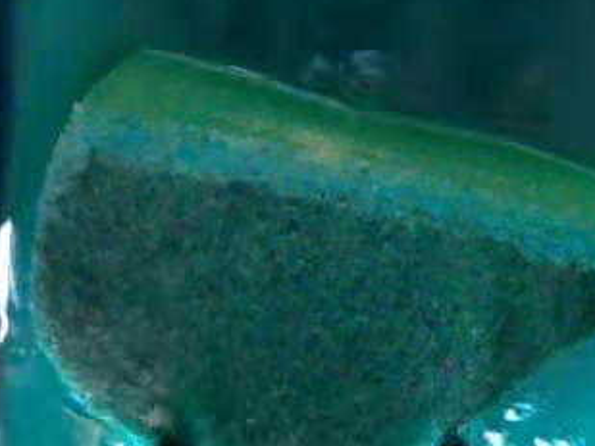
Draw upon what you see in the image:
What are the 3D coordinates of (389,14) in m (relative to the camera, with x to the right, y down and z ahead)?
(0.011, -0.025, 0.075)

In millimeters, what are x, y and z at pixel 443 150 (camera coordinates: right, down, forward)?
(18, -9, 77)

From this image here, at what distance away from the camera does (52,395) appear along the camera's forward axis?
0.097m

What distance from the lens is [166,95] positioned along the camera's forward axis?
0.076m

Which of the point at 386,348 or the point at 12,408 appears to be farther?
the point at 12,408

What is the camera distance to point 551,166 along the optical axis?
0.079 metres

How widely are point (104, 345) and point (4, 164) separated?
2.7 centimetres

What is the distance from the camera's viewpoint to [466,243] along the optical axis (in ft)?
0.242

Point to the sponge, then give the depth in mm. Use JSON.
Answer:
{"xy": [328, 262], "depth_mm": 75}

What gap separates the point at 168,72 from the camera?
0.077 meters

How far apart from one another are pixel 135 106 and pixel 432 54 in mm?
36

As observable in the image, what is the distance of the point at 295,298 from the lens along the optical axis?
2.99 inches

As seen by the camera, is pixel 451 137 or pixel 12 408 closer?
pixel 451 137

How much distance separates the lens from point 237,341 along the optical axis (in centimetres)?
7.8

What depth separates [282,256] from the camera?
75 millimetres

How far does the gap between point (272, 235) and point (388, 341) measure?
2.0 cm

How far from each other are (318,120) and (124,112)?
2.3 centimetres

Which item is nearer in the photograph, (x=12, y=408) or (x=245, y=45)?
(x=245, y=45)
